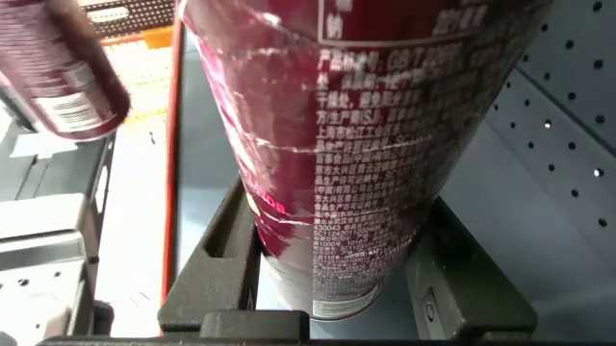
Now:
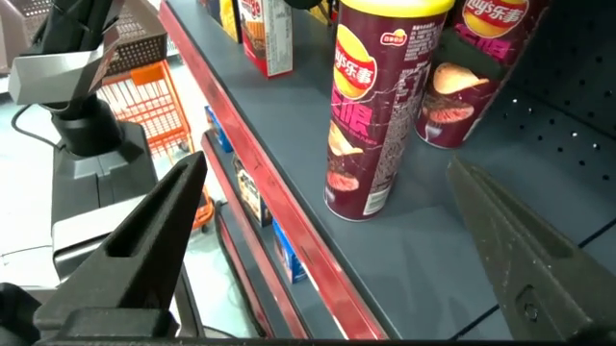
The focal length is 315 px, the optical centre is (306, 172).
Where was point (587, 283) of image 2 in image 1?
on the gripper
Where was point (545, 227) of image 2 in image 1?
on the gripper
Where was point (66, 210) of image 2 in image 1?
out of view
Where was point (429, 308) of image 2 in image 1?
out of view
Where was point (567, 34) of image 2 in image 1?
out of view
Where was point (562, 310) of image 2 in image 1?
on the gripper
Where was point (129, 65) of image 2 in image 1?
[140, 26]
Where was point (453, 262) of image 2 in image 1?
out of view
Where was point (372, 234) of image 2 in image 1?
out of view
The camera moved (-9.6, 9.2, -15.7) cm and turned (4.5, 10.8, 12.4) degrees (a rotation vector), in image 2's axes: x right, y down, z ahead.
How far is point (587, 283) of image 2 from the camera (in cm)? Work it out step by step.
In image 1: it moves with the camera, so can't triangulate
Estimated depth ~ 6.9 cm
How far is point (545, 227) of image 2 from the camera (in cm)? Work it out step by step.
In image 1: it moves with the camera, so can't triangulate
Estimated depth ~ 8.3 cm
